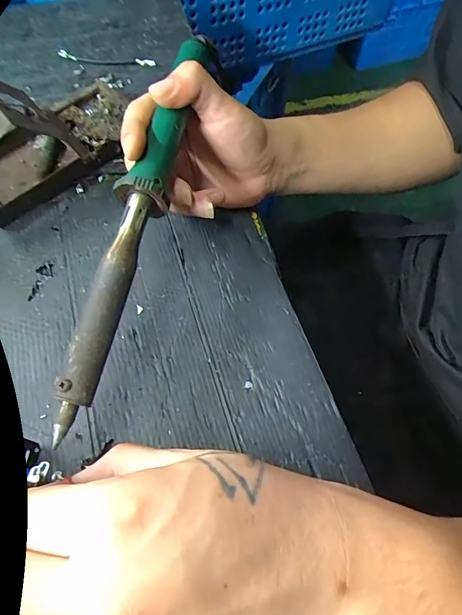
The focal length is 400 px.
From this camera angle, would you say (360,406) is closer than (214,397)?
No

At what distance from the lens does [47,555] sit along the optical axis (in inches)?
5.18

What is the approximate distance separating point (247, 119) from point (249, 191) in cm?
5.7

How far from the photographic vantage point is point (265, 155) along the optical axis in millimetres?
284

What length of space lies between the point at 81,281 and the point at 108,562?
0.668 feet

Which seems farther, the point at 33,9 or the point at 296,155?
the point at 33,9

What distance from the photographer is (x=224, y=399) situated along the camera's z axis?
249 millimetres

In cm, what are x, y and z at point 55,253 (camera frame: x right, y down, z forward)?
(-13.3, -4.1, 30.2)

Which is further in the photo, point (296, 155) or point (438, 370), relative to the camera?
point (438, 370)

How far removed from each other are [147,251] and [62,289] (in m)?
0.067

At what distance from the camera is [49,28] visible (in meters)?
0.416

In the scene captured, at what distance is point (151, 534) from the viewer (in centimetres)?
12.7

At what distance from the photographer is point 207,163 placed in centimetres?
29.8

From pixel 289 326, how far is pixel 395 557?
14.9cm

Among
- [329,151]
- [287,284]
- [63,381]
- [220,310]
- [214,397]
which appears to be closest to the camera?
[63,381]

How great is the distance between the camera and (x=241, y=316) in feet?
0.908

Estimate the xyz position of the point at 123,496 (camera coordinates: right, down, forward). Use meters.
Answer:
(-0.036, 0.063, 0.133)

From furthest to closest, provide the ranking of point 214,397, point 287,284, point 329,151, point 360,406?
point 287,284, point 360,406, point 329,151, point 214,397

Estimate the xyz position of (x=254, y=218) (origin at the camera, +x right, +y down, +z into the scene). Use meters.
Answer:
(0.019, -0.072, 0.322)

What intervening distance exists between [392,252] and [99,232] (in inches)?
12.10

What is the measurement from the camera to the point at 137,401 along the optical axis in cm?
24.7

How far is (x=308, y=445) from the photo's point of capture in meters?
0.235

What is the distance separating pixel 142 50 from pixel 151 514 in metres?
0.449
